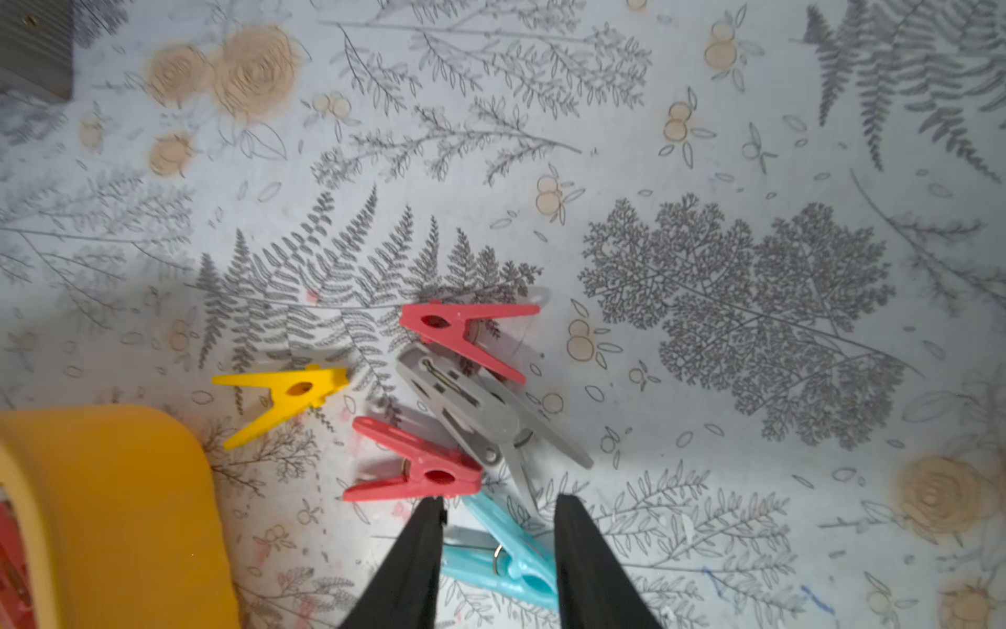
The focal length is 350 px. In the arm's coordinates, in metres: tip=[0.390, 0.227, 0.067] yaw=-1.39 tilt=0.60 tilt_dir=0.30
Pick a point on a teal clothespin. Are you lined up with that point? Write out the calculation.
Teal clothespin: pixel (512, 556)
Going straight down, the gripper lands at: (508, 468)
Gap right in the picture ≈ 0.002 m
Gap up in the picture ≈ -0.029 m
Picture right, in the arm's axes = (cos(yaw), sin(yaw)) = (cos(-1.39), sin(-1.39)) = (0.180, -0.984)
Picture up, in the arm's axes = (-sin(yaw), cos(yaw)) = (0.984, 0.180)
Move = gap right · picture right + gap up · picture up = 0.002 · (0.180, -0.984) + (-0.029) · (0.984, 0.180) = (-0.028, -0.007) m
New position = tip + move = (0.390, 0.227) + (-0.028, -0.007) = (0.362, 0.220) m
Length of the move = √((-0.028)² + (-0.007)²) = 0.029 m
Lined up (within 0.02 m)? 0.029 ≥ 0.02, so no
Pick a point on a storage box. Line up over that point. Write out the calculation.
Storage box: pixel (108, 490)
Going straight down, the gripper lands at: (508, 468)
Gap right in the picture ≈ -0.125 m
Gap up in the picture ≈ -0.001 m
Picture right, in the arm's axes = (cos(yaw), sin(yaw)) = (cos(-1.39), sin(-1.39)) = (0.180, -0.984)
Picture up, in the arm's axes = (-sin(yaw), cos(yaw)) = (0.984, 0.180)
Move = gap right · picture right + gap up · picture up = -0.125 · (0.180, -0.984) + (-0.001) · (0.984, 0.180) = (-0.023, 0.123) m
New position = tip + move = (0.390, 0.227) + (-0.023, 0.123) = (0.367, 0.350) m
Length of the move = √((-0.023)² + 0.123²) = 0.125 m
Lined up to begin with (within 0.02 m)? 0.125 ≥ 0.02, so no
